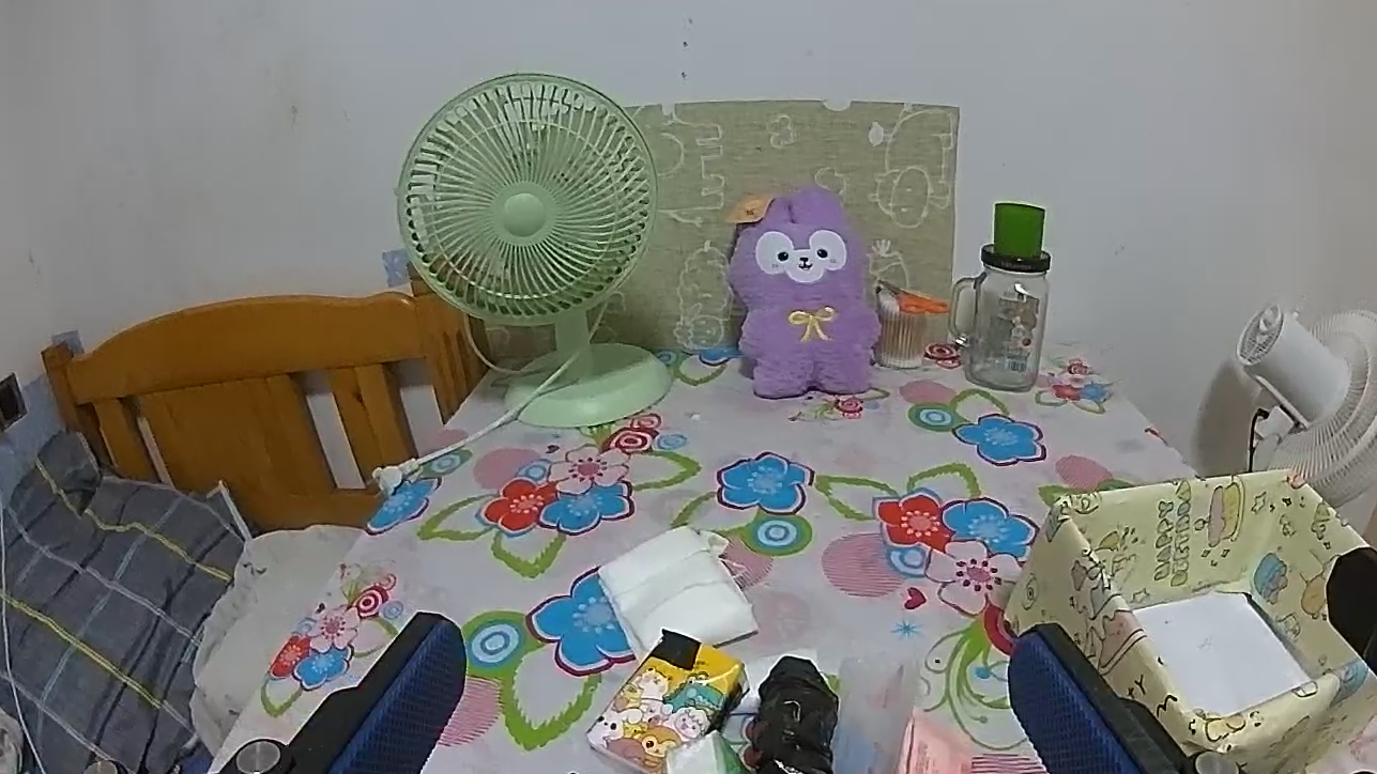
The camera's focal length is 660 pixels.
Edge to edge, how wide is the purple plush toy?
Answer:
I'd say 122 mm.
camera to the green fan distance pls
Answer:
That's 464 mm.
So how far away from us is the yellow cartoon tissue pack @ (682, 690) in this picture?
Answer:
296 mm or so.
Could you check which is nearer to the camera, the purple plush toy or the headboard?
Answer:
That's the purple plush toy.
